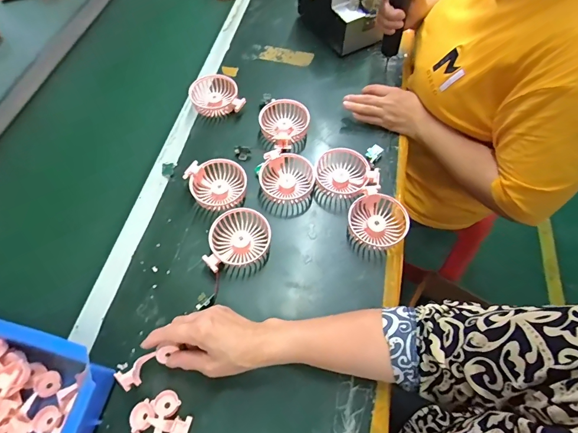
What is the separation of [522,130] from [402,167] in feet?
0.612

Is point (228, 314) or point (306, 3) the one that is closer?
point (228, 314)

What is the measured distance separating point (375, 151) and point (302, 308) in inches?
11.84

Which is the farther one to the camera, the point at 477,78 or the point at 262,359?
the point at 477,78

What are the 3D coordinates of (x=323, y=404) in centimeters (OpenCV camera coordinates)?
(4.4, 23.6, 43.3)

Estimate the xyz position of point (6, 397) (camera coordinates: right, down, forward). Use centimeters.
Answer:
(-33.5, 21.6, 40.8)

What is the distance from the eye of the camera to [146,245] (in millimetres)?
537

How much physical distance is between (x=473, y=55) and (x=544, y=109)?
0.430 ft

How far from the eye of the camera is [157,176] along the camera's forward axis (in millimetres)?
603

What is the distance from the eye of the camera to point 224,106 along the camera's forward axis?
65.6cm

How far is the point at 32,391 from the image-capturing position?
427 millimetres

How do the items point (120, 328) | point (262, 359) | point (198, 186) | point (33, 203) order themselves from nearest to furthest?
1. point (262, 359)
2. point (120, 328)
3. point (198, 186)
4. point (33, 203)

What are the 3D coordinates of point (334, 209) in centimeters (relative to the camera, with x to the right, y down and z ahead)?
(7.5, -1.1, 57.6)

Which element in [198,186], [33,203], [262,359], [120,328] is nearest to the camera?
[262,359]

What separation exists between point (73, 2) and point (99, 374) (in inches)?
39.62

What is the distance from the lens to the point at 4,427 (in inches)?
15.58

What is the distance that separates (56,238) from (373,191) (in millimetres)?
622

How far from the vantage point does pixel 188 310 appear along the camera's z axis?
486 mm

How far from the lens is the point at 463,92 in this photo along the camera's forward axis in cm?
52.6

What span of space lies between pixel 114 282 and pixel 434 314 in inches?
17.25

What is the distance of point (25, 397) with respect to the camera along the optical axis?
42.6 centimetres

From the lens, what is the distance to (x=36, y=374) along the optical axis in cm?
43.4

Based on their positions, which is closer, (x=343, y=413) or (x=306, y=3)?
(x=343, y=413)
